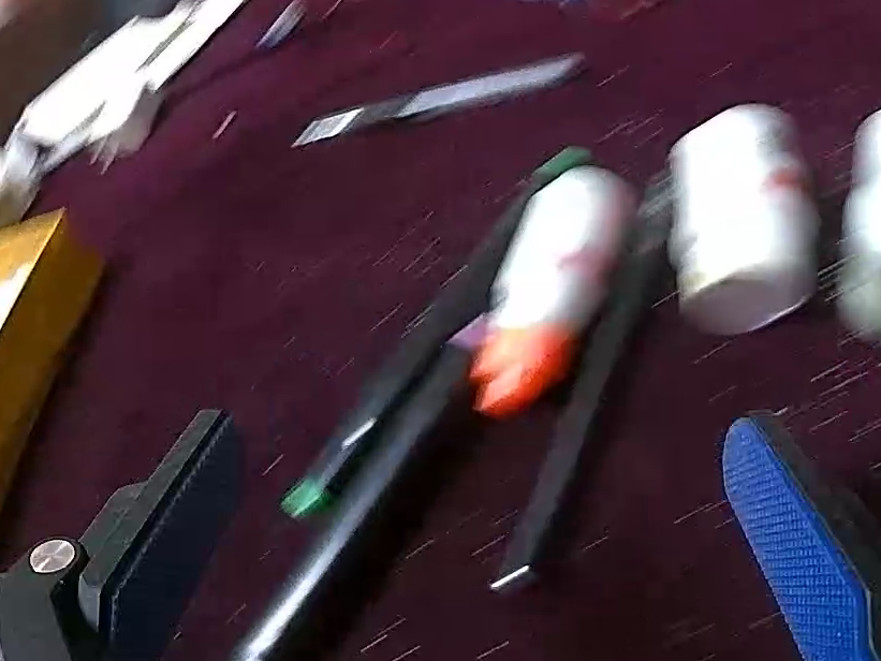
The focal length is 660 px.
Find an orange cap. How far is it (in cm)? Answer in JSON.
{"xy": [513, 366], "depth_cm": 17.2}
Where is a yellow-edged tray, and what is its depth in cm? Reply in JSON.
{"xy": [0, 405], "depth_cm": 24.9}
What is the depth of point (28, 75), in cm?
138.1
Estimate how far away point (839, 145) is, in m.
0.199
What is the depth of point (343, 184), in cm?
29.4
